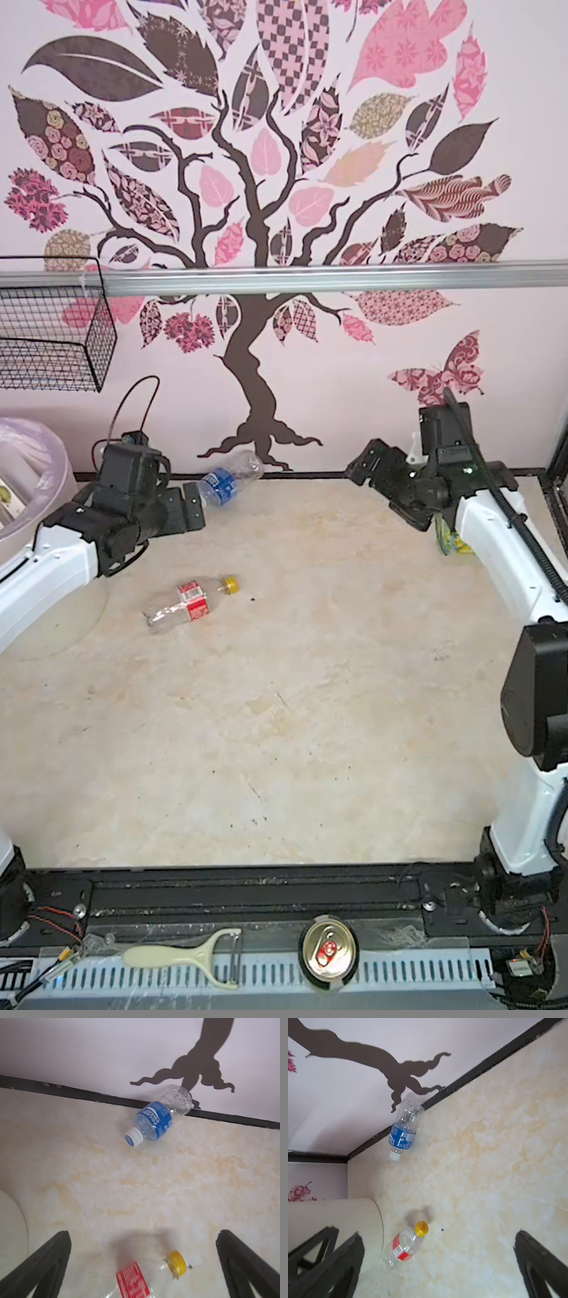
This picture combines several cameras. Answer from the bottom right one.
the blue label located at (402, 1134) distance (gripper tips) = 0.34 meters
